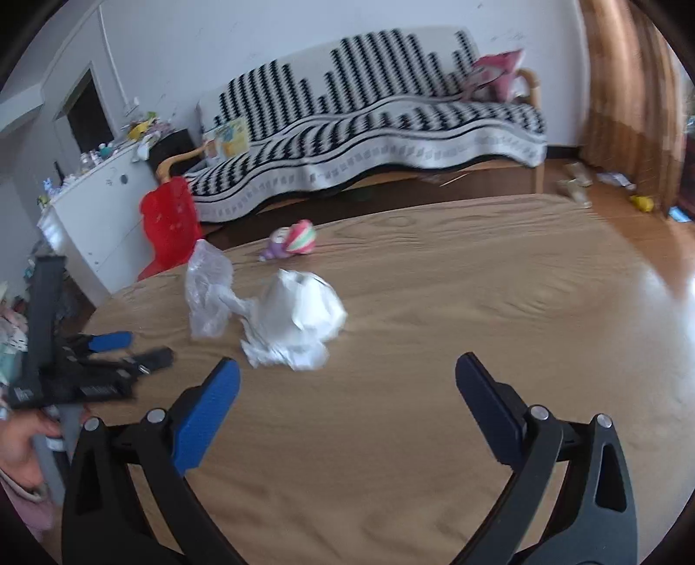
From the point at [307, 152], how far is the plastic bag at [206, 296]?
=> about 28.3 inches
Compared with the plastic bag at [206, 296], is the point at [125, 230] closer to the camera? Write 1 for yes and 0 for no.
=> 0
Depth-wise, which is further back, the point at [256, 118] or the point at [464, 372]?
=> the point at [256, 118]
